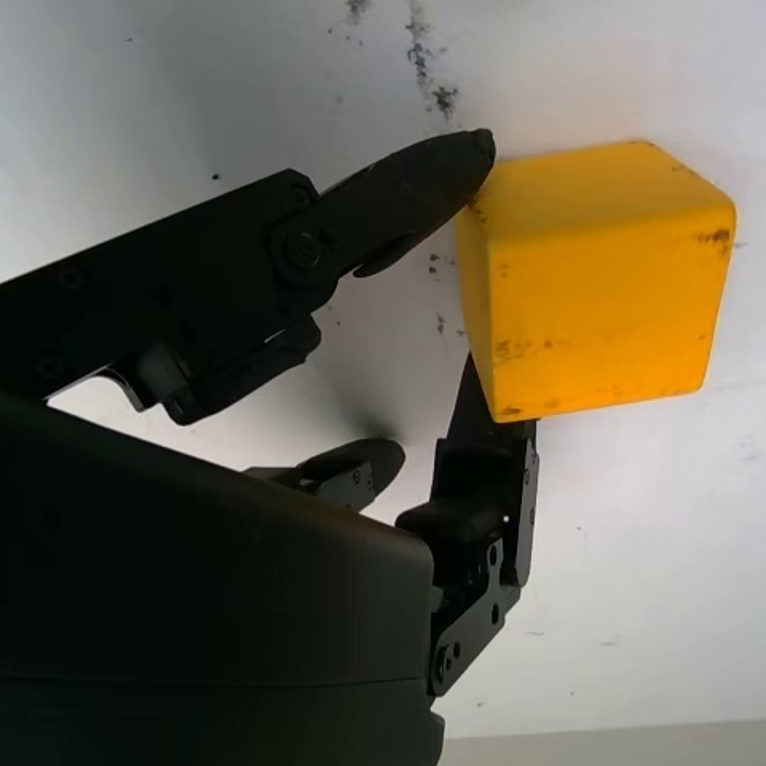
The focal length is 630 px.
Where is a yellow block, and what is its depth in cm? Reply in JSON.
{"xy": [597, 272], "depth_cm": 12.1}
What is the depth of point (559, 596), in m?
0.344
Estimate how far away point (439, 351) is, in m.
0.212
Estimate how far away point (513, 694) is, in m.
0.458
